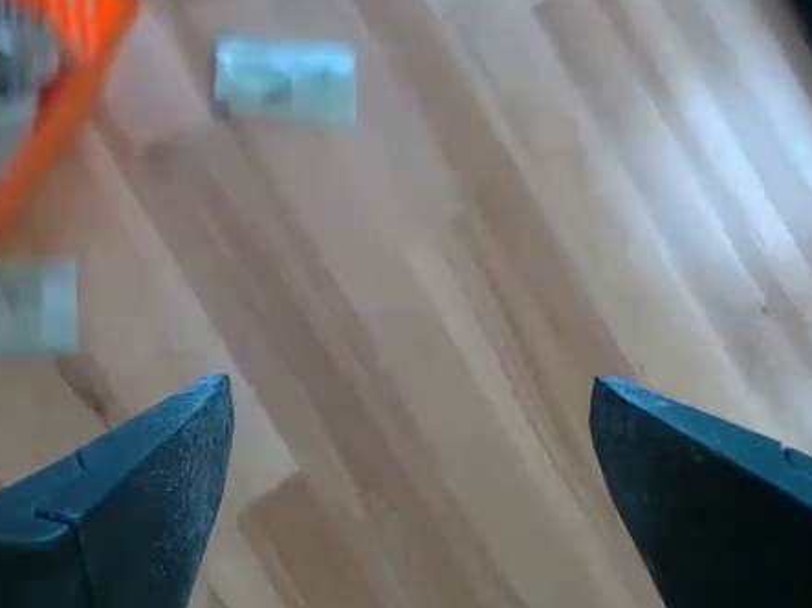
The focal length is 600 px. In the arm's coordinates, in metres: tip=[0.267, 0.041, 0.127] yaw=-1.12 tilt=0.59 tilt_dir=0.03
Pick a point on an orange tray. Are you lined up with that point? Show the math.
Orange tray: pixel (87, 2)
Spot straight below the gripper: (297, 400)
Error right in the picture ≈ -0.084 m
Error up in the picture ≈ 0.134 m
Picture right, in the arm's axes = (cos(yaw), sin(yaw)) = (cos(-1.12), sin(-1.12)) = (0.436, -0.900)
Picture up, in the arm's axes = (-sin(yaw), cos(yaw)) = (0.900, 0.436)
Move = error right × picture right + error up × picture up = -0.084 × (0.436, -0.900) + 0.134 × (0.900, 0.436) = (0.084, 0.134) m
Target = tip + move = (0.267, 0.041) + (0.084, 0.134) = (0.351, 0.175) m
Length of the move = √(0.084² + 0.134²) = 0.158 m
Lined up (within 0.02 m)? 0.158 ≥ 0.02, so no
